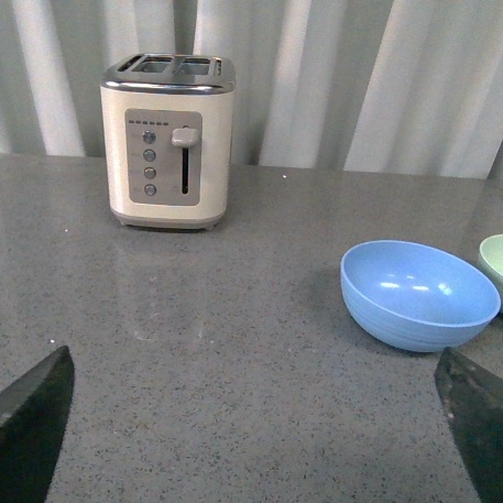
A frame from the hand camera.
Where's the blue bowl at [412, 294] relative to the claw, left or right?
right
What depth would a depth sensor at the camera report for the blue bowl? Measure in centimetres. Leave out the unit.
43.2
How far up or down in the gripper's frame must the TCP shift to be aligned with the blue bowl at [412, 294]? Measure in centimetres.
down by 16.7
